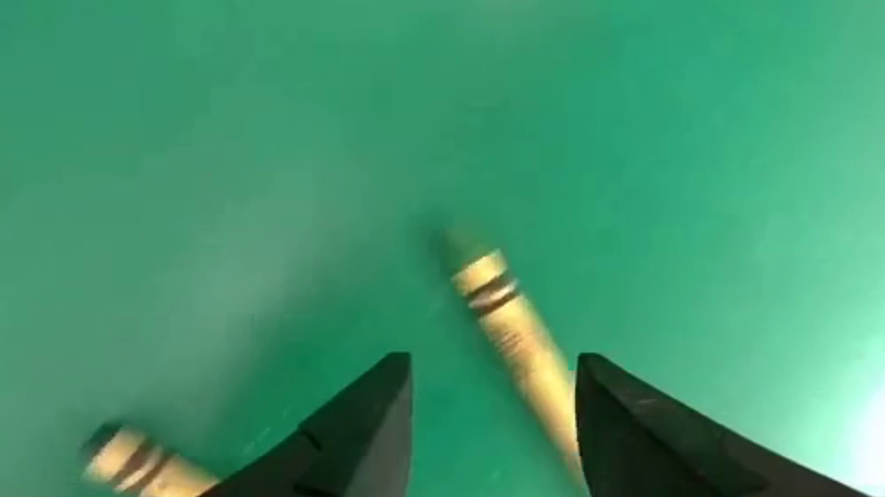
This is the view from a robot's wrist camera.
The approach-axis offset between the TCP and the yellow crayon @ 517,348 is 0.03 m.
